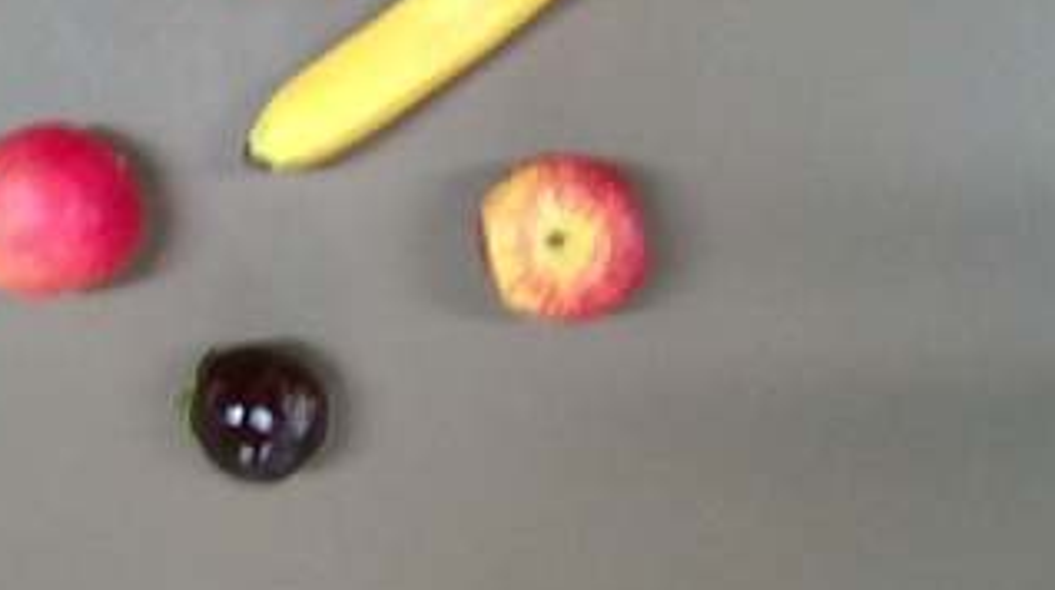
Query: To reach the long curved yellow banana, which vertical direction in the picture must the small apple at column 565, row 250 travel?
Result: up
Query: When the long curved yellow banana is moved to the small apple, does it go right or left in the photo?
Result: right
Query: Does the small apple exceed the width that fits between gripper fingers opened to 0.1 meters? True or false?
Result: false
